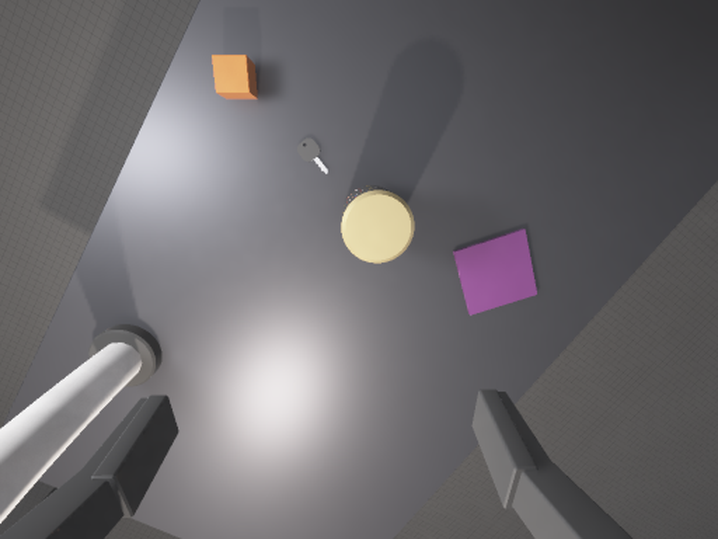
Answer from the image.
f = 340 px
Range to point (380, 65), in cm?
About 39.8 centimetres.
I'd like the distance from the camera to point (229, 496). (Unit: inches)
About 22.5 inches.
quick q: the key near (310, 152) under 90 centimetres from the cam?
Yes.
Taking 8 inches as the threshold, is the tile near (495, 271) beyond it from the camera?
Yes.
